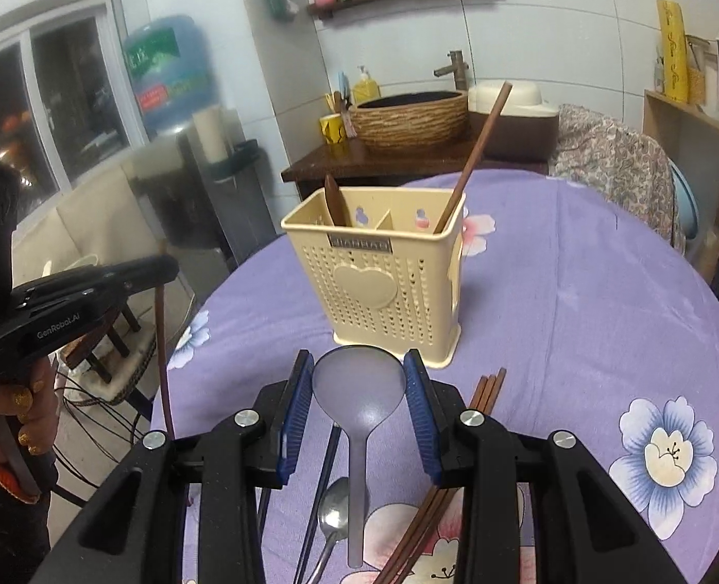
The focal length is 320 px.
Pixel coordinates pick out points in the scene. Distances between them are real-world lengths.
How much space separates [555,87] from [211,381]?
1.278 meters

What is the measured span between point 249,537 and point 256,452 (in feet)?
0.088

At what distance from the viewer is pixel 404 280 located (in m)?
0.234

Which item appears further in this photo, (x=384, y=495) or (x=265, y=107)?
(x=265, y=107)

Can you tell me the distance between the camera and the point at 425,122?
725 millimetres

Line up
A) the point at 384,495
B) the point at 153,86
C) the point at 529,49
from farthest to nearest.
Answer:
1. the point at 529,49
2. the point at 153,86
3. the point at 384,495

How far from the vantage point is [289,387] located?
0.097m

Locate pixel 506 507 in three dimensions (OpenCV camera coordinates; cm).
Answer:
(3.0, 4.5, 4.9)

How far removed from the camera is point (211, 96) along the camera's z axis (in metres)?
0.828

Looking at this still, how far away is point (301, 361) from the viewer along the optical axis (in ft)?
0.370

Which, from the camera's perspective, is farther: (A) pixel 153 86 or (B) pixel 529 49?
(B) pixel 529 49

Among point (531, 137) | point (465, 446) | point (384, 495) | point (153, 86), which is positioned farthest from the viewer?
point (153, 86)

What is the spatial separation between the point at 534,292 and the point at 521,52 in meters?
0.991

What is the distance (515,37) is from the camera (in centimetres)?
72.2

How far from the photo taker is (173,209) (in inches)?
37.19

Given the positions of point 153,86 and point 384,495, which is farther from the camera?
point 153,86

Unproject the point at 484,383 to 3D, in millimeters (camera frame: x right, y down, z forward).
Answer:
(114, 84, 265)

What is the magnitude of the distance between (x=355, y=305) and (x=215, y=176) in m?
0.789

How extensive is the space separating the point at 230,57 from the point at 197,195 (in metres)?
0.480

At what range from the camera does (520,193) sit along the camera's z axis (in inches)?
19.20

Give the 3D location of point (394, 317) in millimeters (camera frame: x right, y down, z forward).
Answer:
(30, 22, 275)

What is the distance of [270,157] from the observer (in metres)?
0.987

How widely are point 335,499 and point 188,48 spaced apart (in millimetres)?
1146
